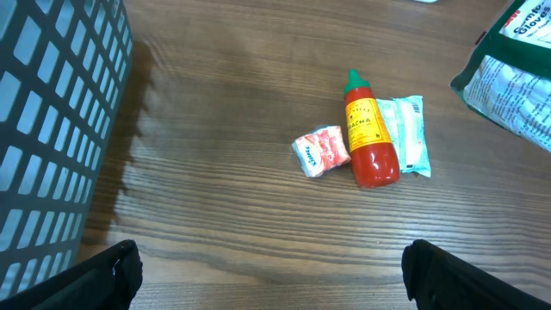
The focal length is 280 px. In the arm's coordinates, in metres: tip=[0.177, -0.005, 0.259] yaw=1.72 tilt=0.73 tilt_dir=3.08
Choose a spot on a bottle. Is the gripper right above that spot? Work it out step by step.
Bottle: at (375, 166)
Spot straight below the gripper: (235, 234)
Gap right in the image ≈ 0.173 m
Gap up in the image ≈ 0.086 m
Image right, in the arm's axes = (cos(yaw), sin(yaw)) = (cos(1.72), sin(1.72)) = (-0.149, 0.989)
Image up, in the arm's axes = (-sin(yaw), cos(yaw)) = (-0.989, -0.149)
Move = gap right × image right + gap up × image up = 0.173 × (-0.149, 0.989) + 0.086 × (-0.989, -0.149) = (-0.111, 0.158) m
Goal = tip + move = (0.177, -0.005) + (-0.111, 0.158) = (0.066, 0.153) m
Distance to move = √((-0.111)² + 0.158²) = 0.193 m
Lined up (within 0.02 m)? 0.193 ≥ 0.02, so no
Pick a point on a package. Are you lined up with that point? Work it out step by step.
Package: at (320, 149)
Spot straight below the gripper: (235, 234)
Gap right in the image ≈ 0.107 m
Gap up in the image ≈ 0.112 m
Image right, in the arm's axes = (cos(yaw), sin(yaw)) = (cos(1.72), sin(1.72)) = (-0.149, 0.989)
Image up, in the arm's axes = (-sin(yaw), cos(yaw)) = (-0.989, -0.149)
Move = gap right × image right + gap up × image up = 0.107 × (-0.149, 0.989) + 0.112 × (-0.989, -0.149) = (-0.127, 0.089) m
Goal = tip + move = (0.177, -0.005) + (-0.127, 0.089) = (0.050, 0.084) m
Distance to move = √((-0.127)² + 0.089²) = 0.155 m
Lined up (within 0.02 m)? 0.155 ≥ 0.02, so no
